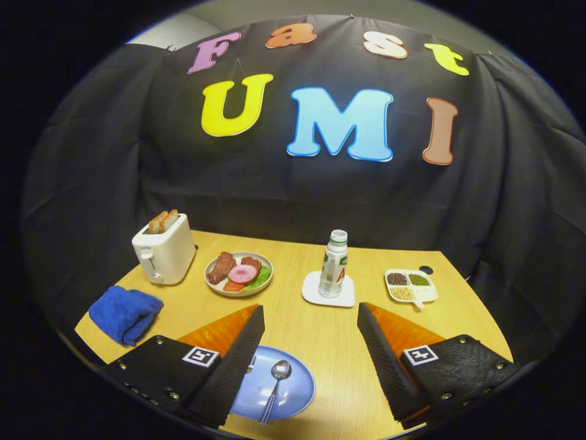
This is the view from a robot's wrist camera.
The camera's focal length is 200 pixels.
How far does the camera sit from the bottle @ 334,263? Maybe 0.431 meters.
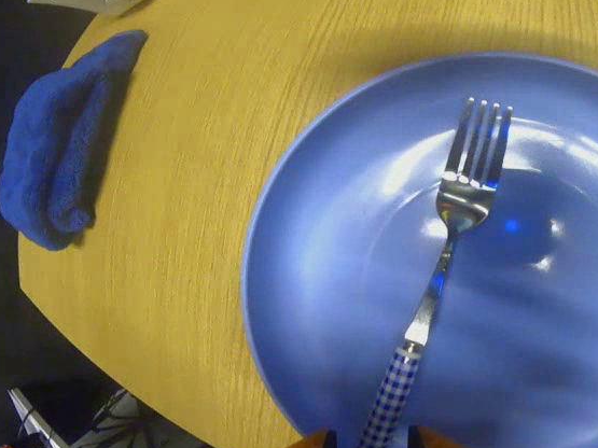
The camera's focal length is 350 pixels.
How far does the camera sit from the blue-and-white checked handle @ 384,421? Maybe 0.111 meters.
